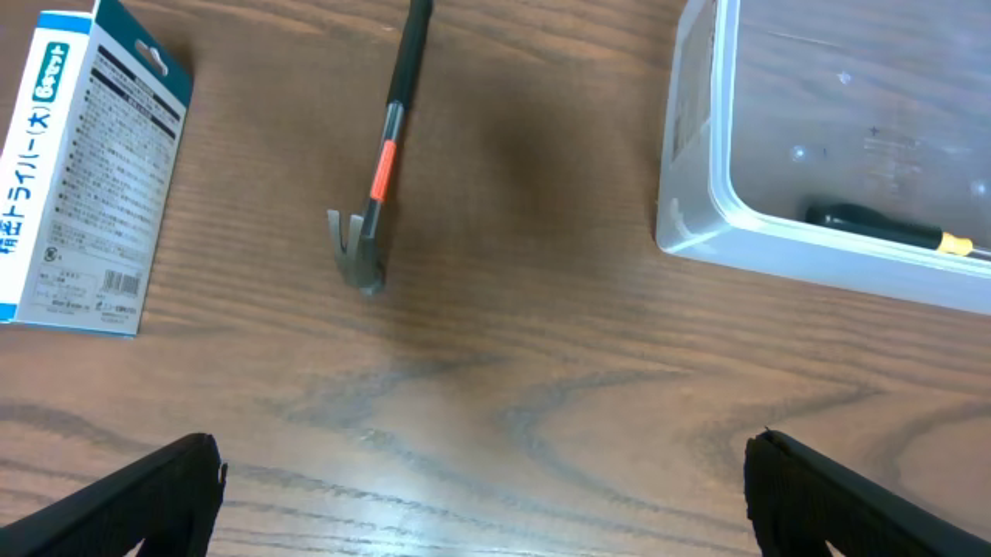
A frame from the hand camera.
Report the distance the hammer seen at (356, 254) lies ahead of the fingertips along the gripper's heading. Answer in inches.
6.5 in along the approach axis.
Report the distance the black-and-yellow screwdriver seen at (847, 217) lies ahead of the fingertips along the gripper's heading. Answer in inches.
8.6 in along the approach axis.
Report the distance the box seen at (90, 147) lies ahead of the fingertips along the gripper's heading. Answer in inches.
5.9 in along the approach axis.
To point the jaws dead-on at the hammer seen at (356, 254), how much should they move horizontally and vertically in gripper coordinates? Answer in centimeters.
It's 7.2 cm left and 3.0 cm down in the gripper's frame.
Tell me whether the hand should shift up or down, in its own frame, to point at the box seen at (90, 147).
To aim directly at the box seen at (90, 147), the end effector must shift, in its own frame, up.
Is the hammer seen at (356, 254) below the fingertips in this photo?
No.
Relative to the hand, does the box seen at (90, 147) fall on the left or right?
My answer: left.
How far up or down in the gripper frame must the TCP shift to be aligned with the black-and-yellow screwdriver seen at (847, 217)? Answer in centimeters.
Go 2.7 cm down.
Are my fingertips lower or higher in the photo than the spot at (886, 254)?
The fingertips are lower in the photo.
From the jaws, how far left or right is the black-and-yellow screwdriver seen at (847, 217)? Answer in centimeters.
Roughly 21.2 cm right.
